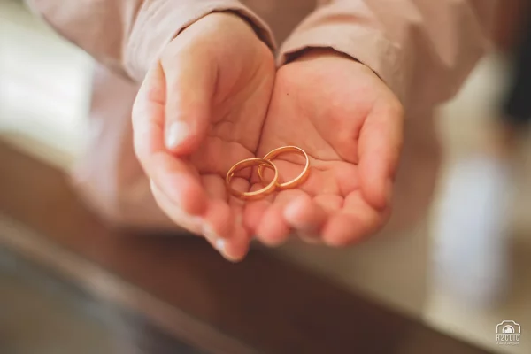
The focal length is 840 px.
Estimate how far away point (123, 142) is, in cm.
44.6
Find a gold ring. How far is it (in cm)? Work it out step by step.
Location: (256, 192)
Opposite edges: (225, 182), (278, 175)
Apparent size = sqrt((278 - 225)^2 + (182 - 175)^2) = 53 px
True size ≈ 2.0 cm
Depth = focal length * true size / apparent size = 840 * 2.0 / 53 = 31.7 cm
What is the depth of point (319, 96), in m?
0.344
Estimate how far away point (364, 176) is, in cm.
30.6
